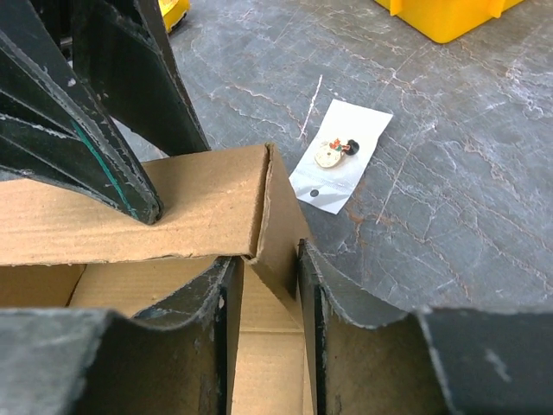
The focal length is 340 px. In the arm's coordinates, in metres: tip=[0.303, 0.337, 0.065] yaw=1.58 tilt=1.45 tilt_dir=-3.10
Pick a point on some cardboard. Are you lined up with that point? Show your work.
Cardboard: pixel (229, 199)
Going straight down, the gripper lands at: (269, 249)
Offset right in the image ≈ -0.005 m
Offset up in the image ≈ 0.004 m
Image right, in the arm's axes = (cos(yaw), sin(yaw)) = (cos(1.58), sin(1.58)) = (-0.009, 1.000)
Image up, in the arm's axes = (-sin(yaw), cos(yaw)) = (-1.000, -0.009)
Move = offset right · image right + offset up · image up = -0.005 · (-0.009, 1.000) + 0.004 · (-1.000, -0.009) = (-0.004, -0.005) m
Goal = tip + move = (0.303, 0.337) + (-0.004, -0.005) = (0.299, 0.332) m
Length of the move = √((-0.004)² + (-0.005)²) = 0.006 m
Lined up (within 0.02 m)? 0.006 < 0.02, so yes
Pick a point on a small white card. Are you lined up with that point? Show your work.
Small white card: pixel (325, 188)
Going straight down, the gripper lands at: (269, 249)
Offset right in the image ≈ 0.024 m
Offset up in the image ≈ 0.065 m
Image right, in the arm's axes = (cos(yaw), sin(yaw)) = (cos(1.58), sin(1.58)) = (-0.009, 1.000)
Image up, in the arm's axes = (-sin(yaw), cos(yaw)) = (-1.000, -0.009)
Move = offset right · image right + offset up · image up = 0.024 · (-0.009, 1.000) + 0.065 · (-1.000, -0.009) = (-0.065, 0.023) m
Goal = tip + move = (0.303, 0.337) + (-0.065, 0.023) = (0.238, 0.360) m
Length of the move = √((-0.065)² + 0.023²) = 0.069 m
Lined up (within 0.02 m)? 0.069 ≥ 0.02, so no
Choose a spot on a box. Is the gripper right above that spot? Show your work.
Box: pixel (442, 19)
Going straight down, the gripper lands at: (269, 249)
Offset right in the image ≈ 0.121 m
Offset up in the image ≈ 0.172 m
Image right, in the arm's axes = (cos(yaw), sin(yaw)) = (cos(1.58), sin(1.58)) = (-0.009, 1.000)
Image up, in the arm's axes = (-sin(yaw), cos(yaw)) = (-1.000, -0.009)
Move = offset right · image right + offset up · image up = 0.121 · (-0.009, 1.000) + 0.172 · (-1.000, -0.009) = (-0.173, 0.119) m
Goal = tip + move = (0.303, 0.337) + (-0.173, 0.119) = (0.130, 0.456) m
Length of the move = √((-0.173)² + 0.119²) = 0.210 m
Lined up (within 0.02 m)? 0.210 ≥ 0.02, so no
